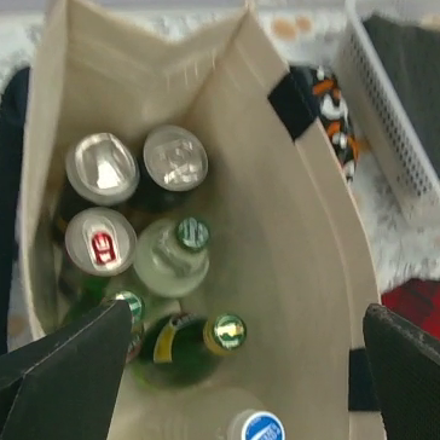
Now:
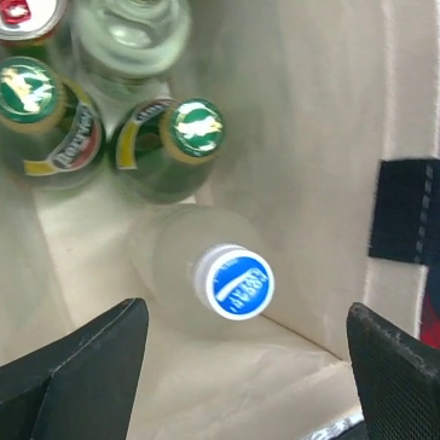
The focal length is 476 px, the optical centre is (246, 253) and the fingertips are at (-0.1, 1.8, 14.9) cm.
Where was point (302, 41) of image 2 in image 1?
[289, 275]
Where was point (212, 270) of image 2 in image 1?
[243, 426]
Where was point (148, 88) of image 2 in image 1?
[170, 303]
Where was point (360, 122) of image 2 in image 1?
[333, 325]
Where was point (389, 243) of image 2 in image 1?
[362, 400]
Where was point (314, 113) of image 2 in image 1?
[300, 320]
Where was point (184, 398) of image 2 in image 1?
out of view
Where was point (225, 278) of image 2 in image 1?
[253, 431]
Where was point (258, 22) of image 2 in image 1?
[256, 263]
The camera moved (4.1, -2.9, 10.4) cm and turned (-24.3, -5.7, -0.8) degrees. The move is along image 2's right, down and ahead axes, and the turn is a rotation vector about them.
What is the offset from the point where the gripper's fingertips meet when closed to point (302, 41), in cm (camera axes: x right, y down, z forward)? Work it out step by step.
In image 1: (289, 275)
Lens distortion: small
Corrected for the turn = (289, 275) rotated by (24.3, 5.7, 0.8) degrees = (344, 64)
Shift in x = 344 - 302 = 42 px
Pixels from centre = 344 - 246 = 98 px
Depth = (focal length * move right - pixels from centre * move ahead) / shift = (476 * 4.1 - 98 * 10.4) / 42 = (1951.6 - 1019.2) / 42 = 932.4 / 42 = 22.2 cm
Right of the camera = (x - centre x) * depth / focal length = (302 - 246) * 22.2 / 476 = 2.6 cm
Down from the camera = (y - centre y) * depth / focal length = (41 - 253) * 22.2 / 476 = -9.9 cm
Offset = (right, down, depth) - fingertips = (2.6, -9.9, 22.2) - (-0.1, 1.8, 14.9) = (2.7, -11.7, 7.3) cm
Between the fingers? no
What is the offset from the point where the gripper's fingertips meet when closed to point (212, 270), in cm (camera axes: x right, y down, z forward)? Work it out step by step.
In image 1: (243, 426)
Lens distortion: small
Corrected for the turn = (243, 426) rotated by (24.3, 5.7, 0.8) degrees = (289, 217)
Shift in x = 289 - 212 = 77 px
Pixels from centre = 289 - 246 = 43 px
Depth = (focal length * move right - pixels from centre * move ahead) / shift = (476 * 4.1 - 43 * 10.4) / 77 = (1951.6 - 447.2) / 77 = 1504.4 / 77 = 19.5 cm
Right of the camera = (x - centre x) * depth / focal length = (212 - 246) * 19.5 / 476 = -1.4 cm
Down from the camera = (y - centre y) * depth / focal length = (270 - 253) * 19.5 / 476 = 0.7 cm
Offset = (right, down, depth) - fingertips = (-1.4, 0.7, 19.5) - (-0.1, 1.8, 14.9) = (-1.3, -1.1, 4.6) cm
Between the fingers? no
